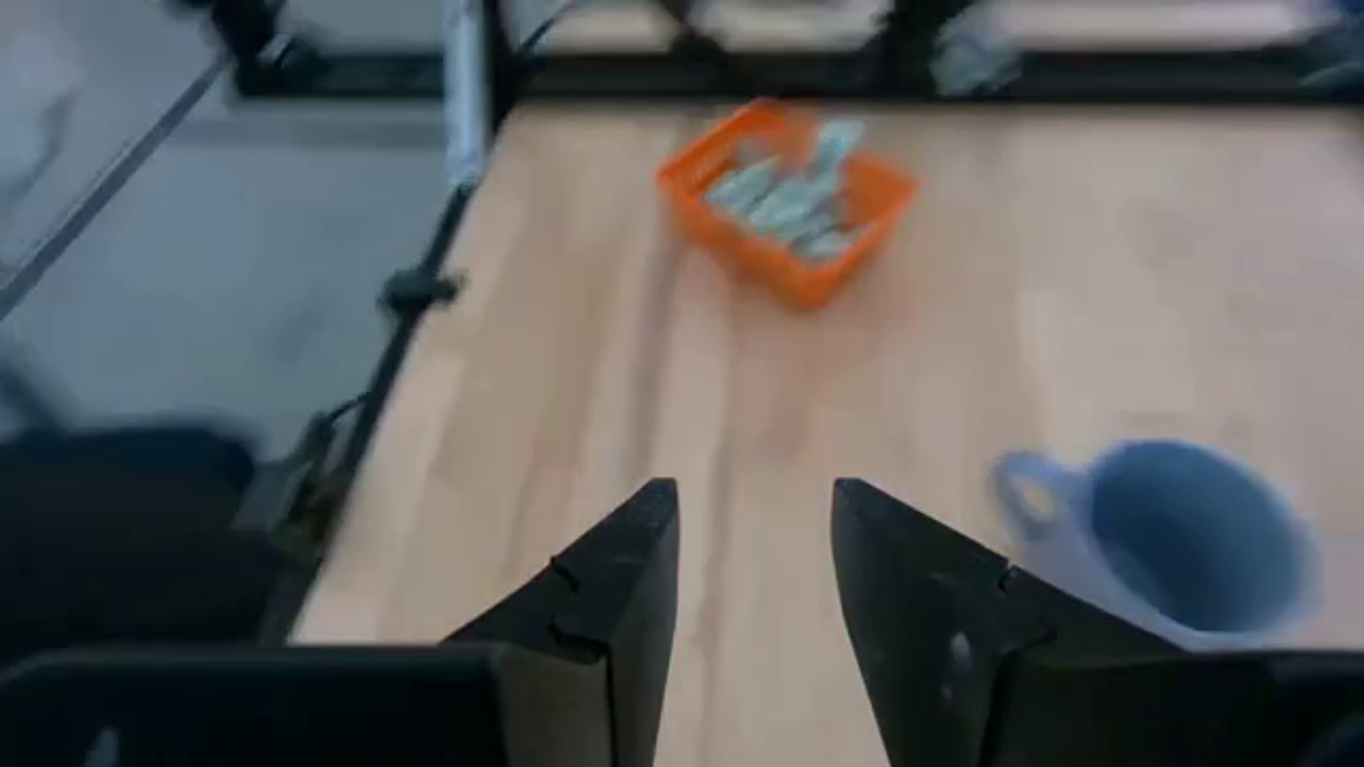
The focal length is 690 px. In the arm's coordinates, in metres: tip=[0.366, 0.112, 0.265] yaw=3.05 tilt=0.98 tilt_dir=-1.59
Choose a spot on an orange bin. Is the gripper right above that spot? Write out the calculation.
Orange bin: at (879, 188)
Going straight down, the gripper lands at: (763, 751)
Error right in the image ≈ 0.102 m
Error up in the image ≈ 0.346 m
Image right, in the arm's axes = (cos(yaw), sin(yaw)) = (cos(3.05), sin(3.05)) = (-0.996, 0.091)
Image up, in the arm's axes = (-sin(yaw), cos(yaw)) = (-0.091, -0.996)
Move = error right × image right + error up × image up = 0.102 × (-0.996, 0.091) + 0.346 × (-0.091, -0.996) = (-0.133, -0.335) m
Target = tip + move = (0.366, 0.112) + (-0.133, -0.335) = (0.233, -0.223) m
Distance to move = √((-0.133)² + (-0.335)²) = 0.360 m
Lined up (within 0.02 m)? 0.360 ≥ 0.02, so no
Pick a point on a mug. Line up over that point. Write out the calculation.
Mug: at (1166, 535)
Going straight down, the gripper lands at: (763, 751)
Error right in the image ≈ 0.191 m
Error up in the image ≈ 0.080 m
Image right, in the arm's axes = (cos(yaw), sin(yaw)) = (cos(3.05), sin(3.05)) = (-0.996, 0.091)
Image up, in the arm's axes = (-sin(yaw), cos(yaw)) = (-0.091, -0.996)
Move = error right × image right + error up × image up = 0.191 × (-0.996, 0.091) + 0.080 × (-0.091, -0.996) = (-0.198, -0.062) m
Target = tip + move = (0.366, 0.112) + (-0.198, -0.062) = (0.168, 0.050) m
Distance to move = √((-0.198)² + (-0.062)²) = 0.207 m
Lined up before the move (within 0.02 m)? 0.207 ≥ 0.02, so no
